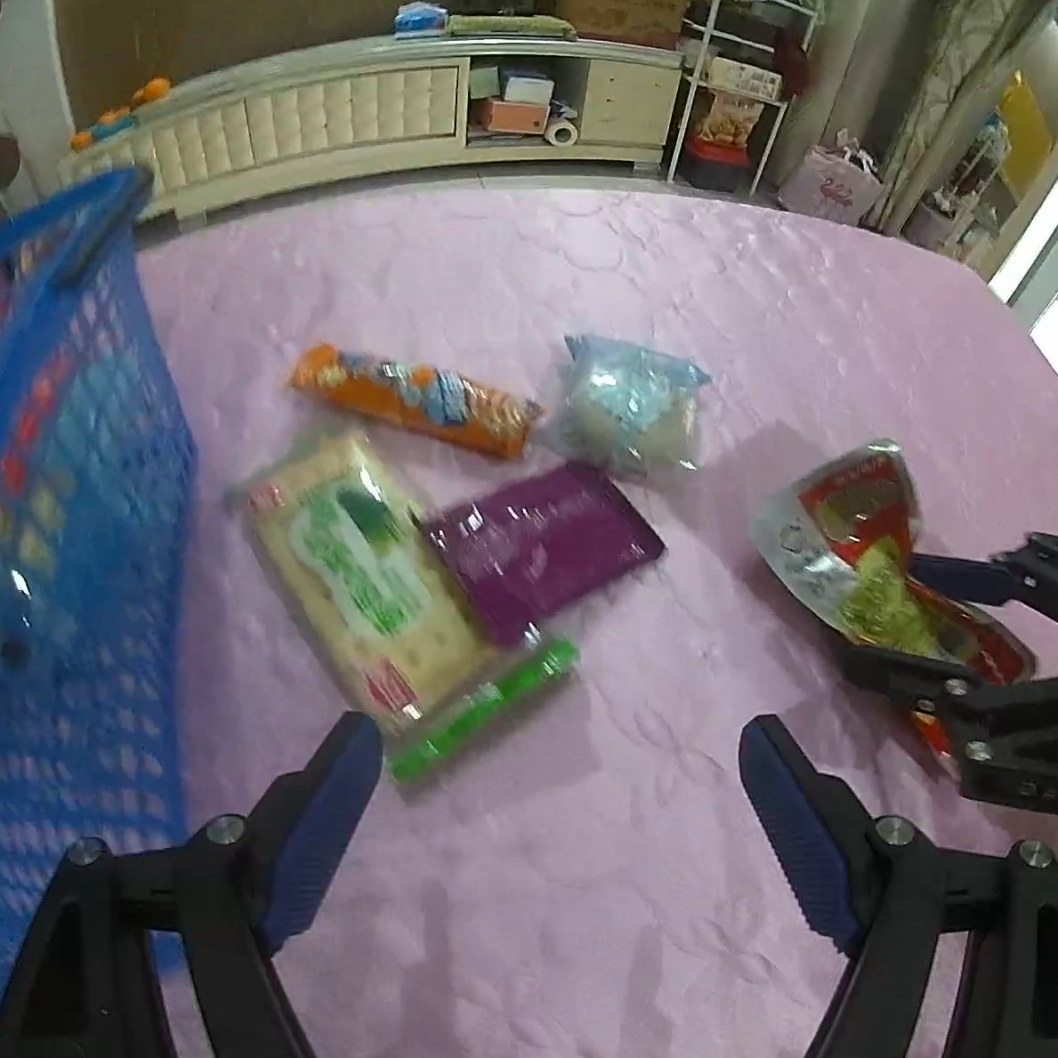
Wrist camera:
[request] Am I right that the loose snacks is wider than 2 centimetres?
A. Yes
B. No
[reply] A
